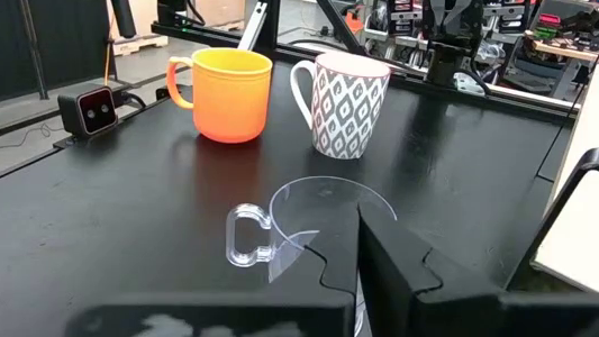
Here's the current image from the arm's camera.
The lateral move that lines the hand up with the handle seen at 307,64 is 24 mm left.
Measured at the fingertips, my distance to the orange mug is 291 mm.
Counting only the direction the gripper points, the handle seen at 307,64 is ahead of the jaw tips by 318 mm.
